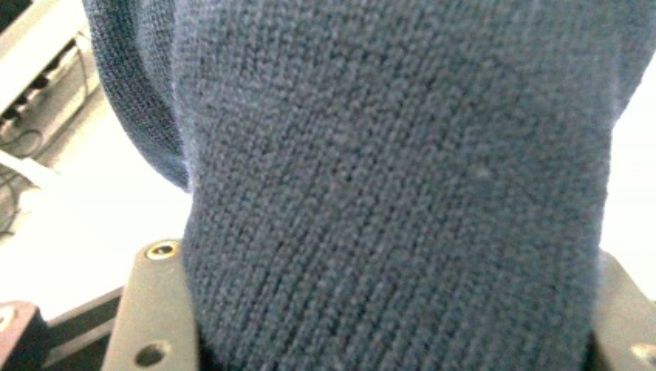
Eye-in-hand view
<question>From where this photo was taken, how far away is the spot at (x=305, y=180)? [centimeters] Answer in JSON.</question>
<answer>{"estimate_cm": 6.0}</answer>
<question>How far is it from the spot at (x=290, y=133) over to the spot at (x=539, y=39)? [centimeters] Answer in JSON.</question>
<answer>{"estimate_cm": 4.6}</answer>
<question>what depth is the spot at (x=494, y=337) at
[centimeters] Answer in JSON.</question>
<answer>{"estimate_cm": 5.7}</answer>
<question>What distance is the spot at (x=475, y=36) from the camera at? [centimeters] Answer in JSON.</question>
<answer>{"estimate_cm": 5.6}</answer>
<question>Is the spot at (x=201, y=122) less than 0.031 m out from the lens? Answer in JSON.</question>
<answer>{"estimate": false}</answer>
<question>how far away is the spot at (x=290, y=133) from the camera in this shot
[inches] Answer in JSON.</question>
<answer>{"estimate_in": 2.4}</answer>
